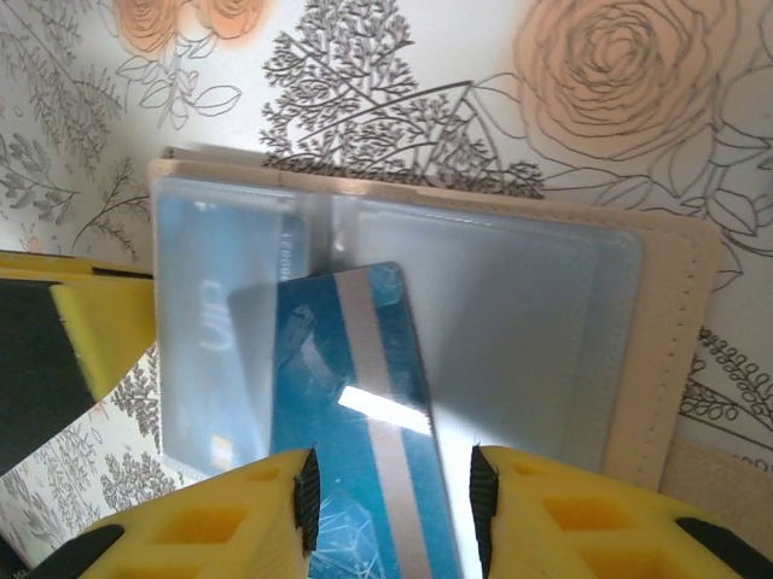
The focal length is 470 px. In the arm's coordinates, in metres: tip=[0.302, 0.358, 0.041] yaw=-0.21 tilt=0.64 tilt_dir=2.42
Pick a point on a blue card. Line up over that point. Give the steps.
Blue card: pixel (350, 389)
Going straight down, the gripper lands at: (446, 427)
Offset right in the picture ≈ -0.023 m
Offset up in the picture ≈ 0.007 m
Picture right, in the arm's axes = (cos(yaw), sin(yaw)) = (cos(-0.21), sin(-0.21)) = (0.978, -0.208)
Picture up, in the arm's axes = (-sin(yaw), cos(yaw)) = (0.208, 0.978)
Move = offset right · picture right + offset up · picture up = -0.023 · (0.978, -0.208) + 0.007 · (0.208, 0.978) = (-0.021, 0.012) m
Target = tip + move = (0.302, 0.358) + (-0.021, 0.012) = (0.281, 0.370) m
Length of the move = √((-0.021)² + 0.012²) = 0.024 m
Lined up before the move (within 0.02 m)? 0.024 ≥ 0.02, so no
